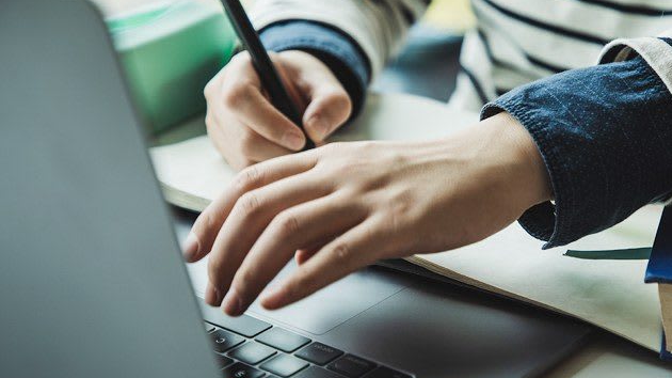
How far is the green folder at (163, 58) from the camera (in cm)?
64.6
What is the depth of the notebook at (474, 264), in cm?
43.8
